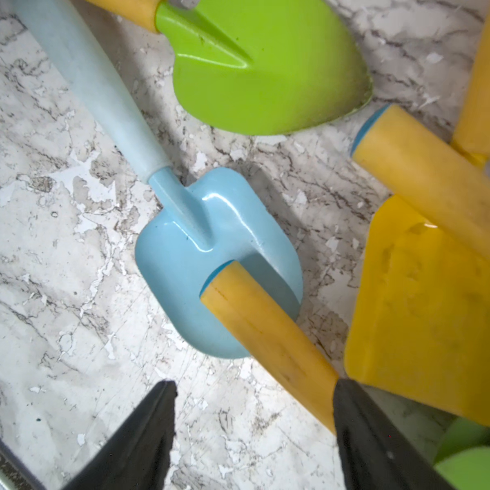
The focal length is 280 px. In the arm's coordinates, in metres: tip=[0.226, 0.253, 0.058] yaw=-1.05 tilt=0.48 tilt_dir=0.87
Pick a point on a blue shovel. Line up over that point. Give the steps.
Blue shovel: pixel (215, 238)
Spot straight below the gripper: (259, 366)
Offset right in the image ≈ -0.028 m
Offset up in the image ≈ 0.053 m
Image right, in the arm's axes = (cos(yaw), sin(yaw)) = (cos(-1.05), sin(-1.05)) = (0.498, -0.867)
Image up, in the arm's axes = (-sin(yaw), cos(yaw)) = (0.867, 0.498)
Move = offset right × image right + offset up × image up = -0.028 × (0.498, -0.867) + 0.053 × (0.867, 0.498) = (0.032, 0.051) m
New position = tip + move = (0.226, 0.253) + (0.032, 0.051) = (0.258, 0.304) m
Length of the move = √(0.032² + 0.051²) = 0.060 m
Already lined up (within 0.02 m)? 0.060 ≥ 0.02, so no
